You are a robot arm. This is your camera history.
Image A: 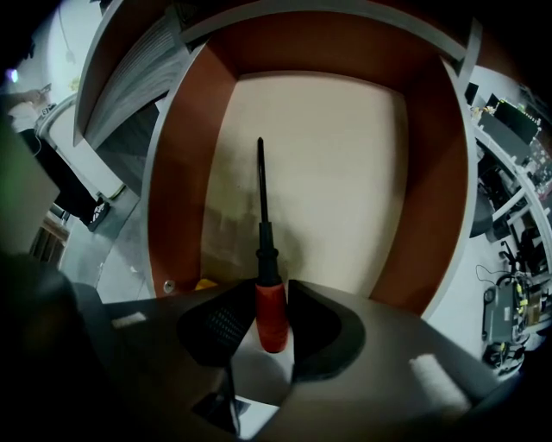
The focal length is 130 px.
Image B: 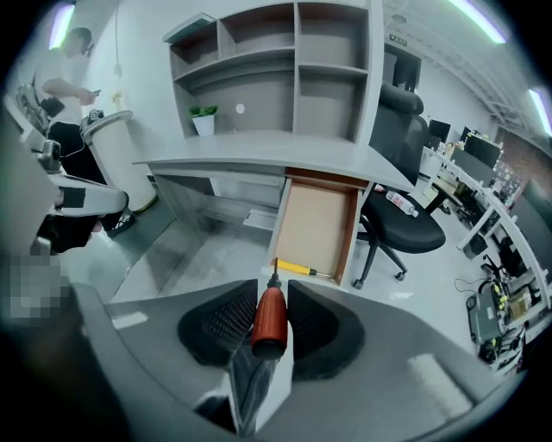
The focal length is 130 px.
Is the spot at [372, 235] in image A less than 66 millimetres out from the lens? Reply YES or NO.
NO

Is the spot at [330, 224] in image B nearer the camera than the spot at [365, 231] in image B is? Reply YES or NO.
YES

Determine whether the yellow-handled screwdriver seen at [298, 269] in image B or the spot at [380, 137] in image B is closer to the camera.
The yellow-handled screwdriver seen at [298, 269] in image B

